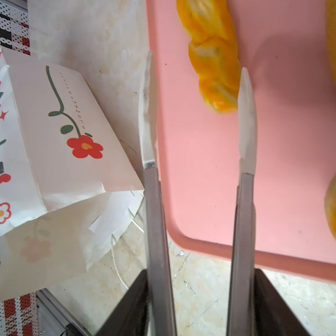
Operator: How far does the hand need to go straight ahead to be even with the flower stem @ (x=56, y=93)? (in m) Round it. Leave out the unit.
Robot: 0.22
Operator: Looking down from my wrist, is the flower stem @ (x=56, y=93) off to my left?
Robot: Yes.
